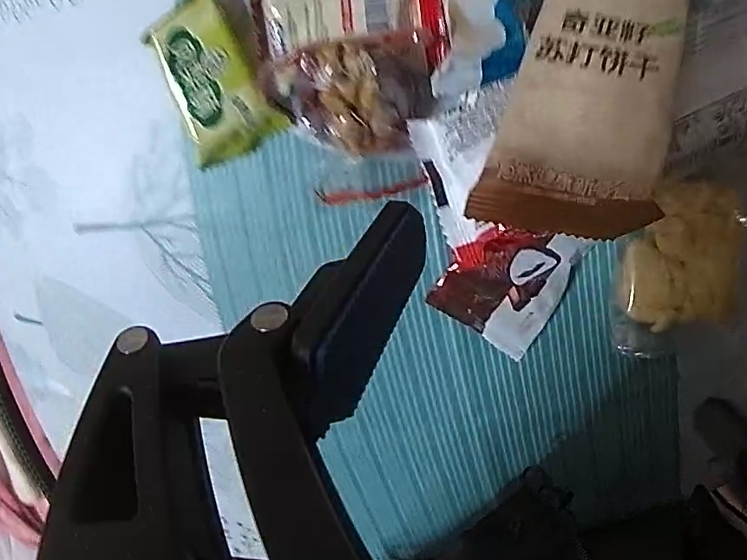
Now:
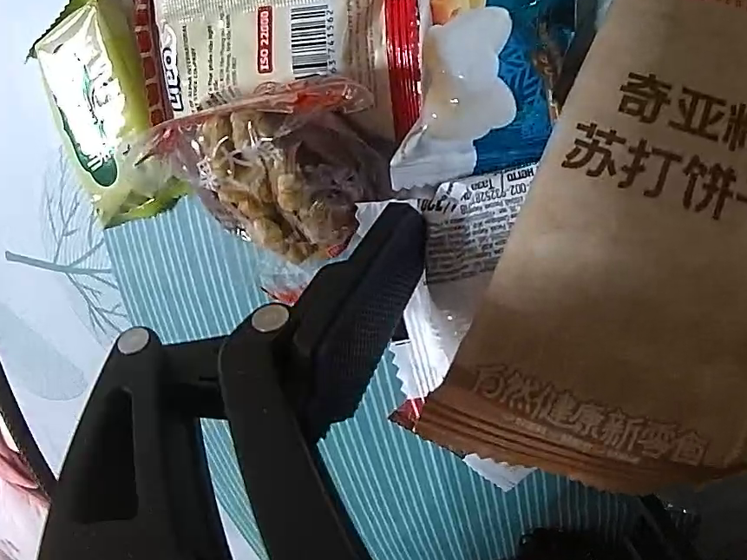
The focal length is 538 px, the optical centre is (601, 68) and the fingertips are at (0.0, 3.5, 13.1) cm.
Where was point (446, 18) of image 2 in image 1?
out of view
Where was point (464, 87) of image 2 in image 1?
[476, 26]
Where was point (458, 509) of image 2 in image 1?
[478, 410]
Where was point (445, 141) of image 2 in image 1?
[465, 61]
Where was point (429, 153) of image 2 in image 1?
[455, 70]
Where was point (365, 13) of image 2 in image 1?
out of view
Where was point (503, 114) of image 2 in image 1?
[499, 39]
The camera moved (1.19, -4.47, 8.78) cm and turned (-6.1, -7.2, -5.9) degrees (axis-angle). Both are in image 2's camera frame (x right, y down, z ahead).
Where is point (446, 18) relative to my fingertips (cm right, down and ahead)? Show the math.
Same point in image 1: out of view, so can't triangulate
Depth by eye ~ 11.5 cm
Right of the camera = (x - centre x) * depth / focal length = (446 - 601) * 11.5 / 538 = -3.3 cm
Down from the camera = (y - centre y) * depth / focal length = (18 - 68) * 11.5 / 538 = -1.1 cm
Offset = (right, down, depth) - fingertips = (-3.3, -1.1, 11.5) - (0.0, 3.5, 13.1) = (-3.3, -4.6, -1.6) cm
Is that point where the fingertips would close? no
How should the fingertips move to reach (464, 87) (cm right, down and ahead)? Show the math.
Same point in image 1: (476, 26)
Lens distortion: small
With the camera's turn undone = (476, 26) rotated by (6.1, 7.2, 5.9) degrees = (552, -40)
Disparity in y = -40 - 87 = -127 px
Pixels from centre = -40 - 68 = -108 px
Depth = (focal length * move down - pixels from centre * move ahead) / disparity = (538 * (-4.47) - (-108) * 8.78) / (-127) = (-2404.86 - (-948.24)) / (-127) = -1456.62 / (-127) = 11.5 cm
Right of the camera = (x - centre x) * depth / focal length = (464 - 601) * 11.5 / 538 = -2.9 cm
Down from the camera = (y - centre y) * depth / focal length = (87 - 68) * 11.5 / 538 = 0.4 cm
Offset = (right, down, depth) - fingertips = (-2.9, 0.4, 11.5) - (0.0, 3.5, 13.1) = (-2.9, -3.1, -1.6) cm
Is that point where the fingertips would close? no
